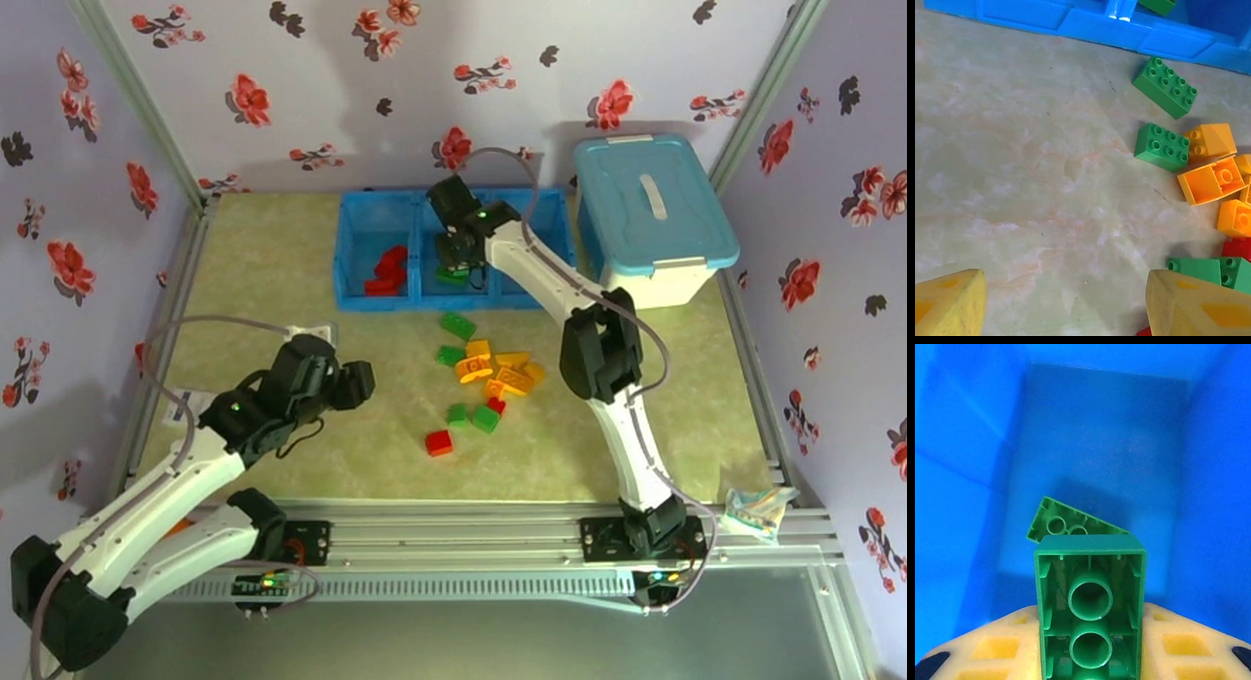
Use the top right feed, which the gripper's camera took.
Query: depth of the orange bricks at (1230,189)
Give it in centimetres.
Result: 27.3 centimetres
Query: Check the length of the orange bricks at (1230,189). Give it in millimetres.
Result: 55 millimetres
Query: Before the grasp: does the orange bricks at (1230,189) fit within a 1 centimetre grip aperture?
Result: no
